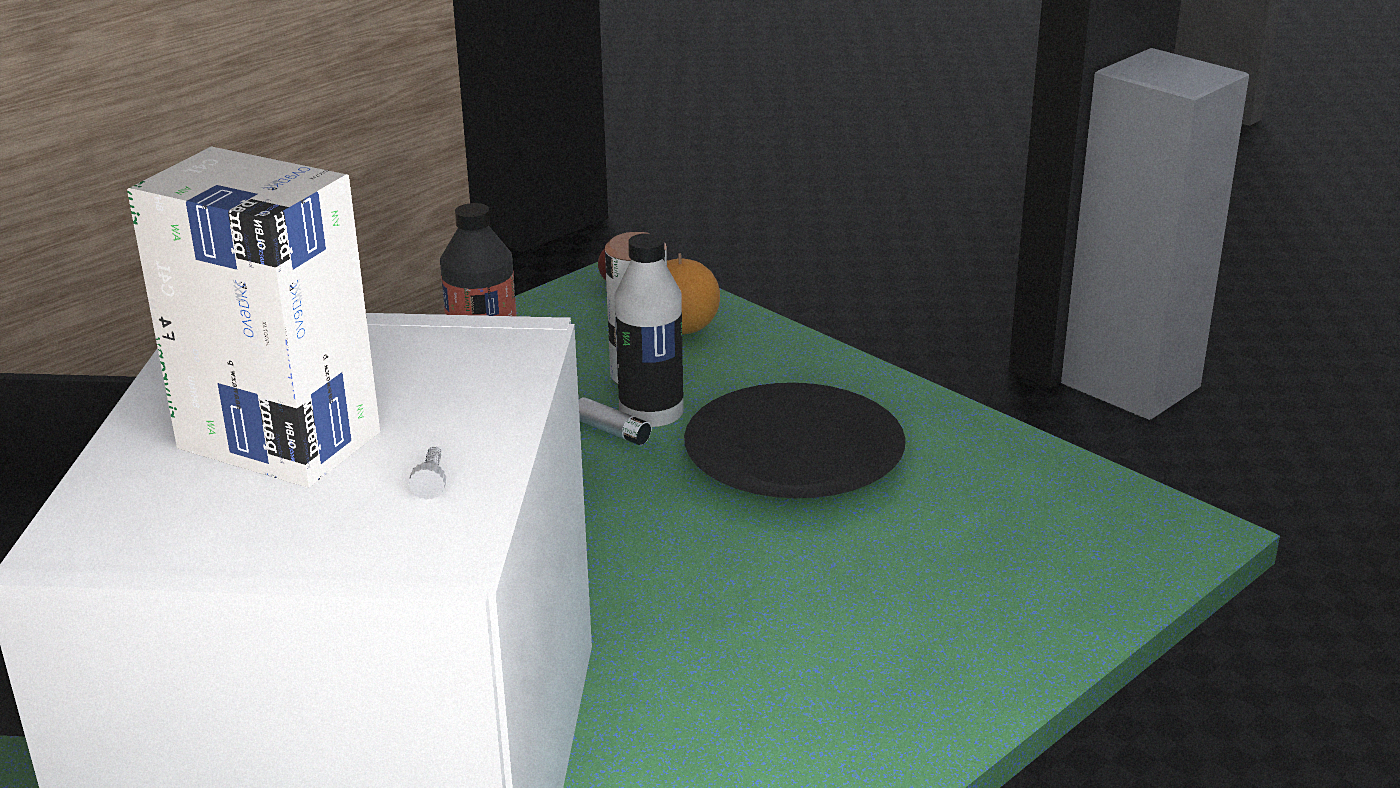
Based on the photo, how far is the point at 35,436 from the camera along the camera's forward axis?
1.12 meters

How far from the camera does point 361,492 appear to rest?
35.98 inches

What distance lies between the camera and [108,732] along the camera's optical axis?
0.89 meters

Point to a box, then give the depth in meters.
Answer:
(258, 311), 0.872 meters

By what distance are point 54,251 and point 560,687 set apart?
2.784 ft

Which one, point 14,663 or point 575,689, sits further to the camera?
point 575,689

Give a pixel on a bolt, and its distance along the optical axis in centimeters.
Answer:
[428, 476], 90.0 centimeters

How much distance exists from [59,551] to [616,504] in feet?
1.83

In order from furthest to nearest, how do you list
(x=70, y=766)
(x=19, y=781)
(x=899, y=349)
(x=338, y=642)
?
(x=899, y=349)
(x=19, y=781)
(x=70, y=766)
(x=338, y=642)

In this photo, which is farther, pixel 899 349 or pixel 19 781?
pixel 899 349

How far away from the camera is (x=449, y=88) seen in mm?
1906

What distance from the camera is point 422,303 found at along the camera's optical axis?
1990 mm

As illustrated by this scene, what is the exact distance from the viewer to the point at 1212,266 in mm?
2887

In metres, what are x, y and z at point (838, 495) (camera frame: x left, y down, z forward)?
(-0.111, 0.081, 1.371)

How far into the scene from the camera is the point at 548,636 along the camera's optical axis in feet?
3.30

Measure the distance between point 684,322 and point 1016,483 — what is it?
36.1cm

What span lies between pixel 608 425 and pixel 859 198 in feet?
7.89

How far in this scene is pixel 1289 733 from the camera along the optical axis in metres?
2.24

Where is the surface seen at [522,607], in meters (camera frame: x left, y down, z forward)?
(0.095, 0.114, 0.914)
